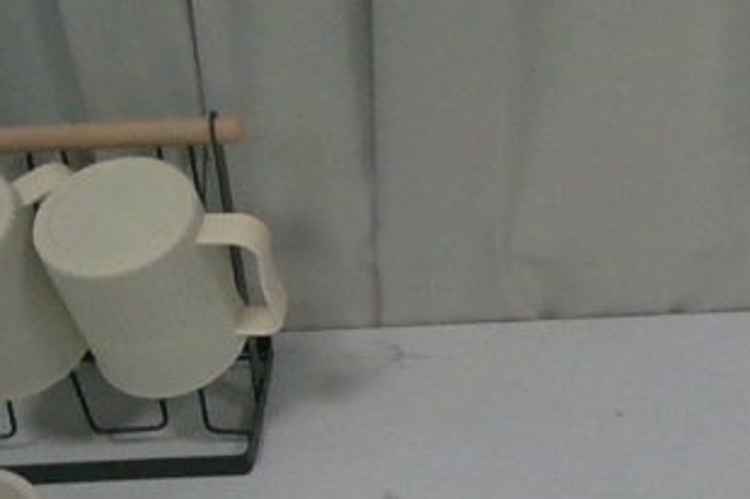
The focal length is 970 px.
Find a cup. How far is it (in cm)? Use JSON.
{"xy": [129, 245], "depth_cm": 42.1}
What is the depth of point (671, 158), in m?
0.57
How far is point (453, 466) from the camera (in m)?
0.52
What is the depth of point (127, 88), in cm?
52.3
